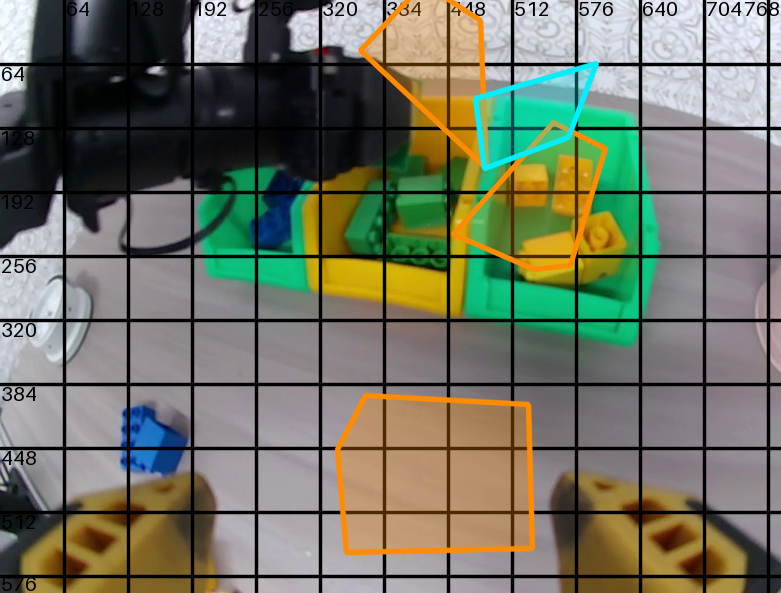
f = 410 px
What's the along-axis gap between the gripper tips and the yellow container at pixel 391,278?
7.9 inches
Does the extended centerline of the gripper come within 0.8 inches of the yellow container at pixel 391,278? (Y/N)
N
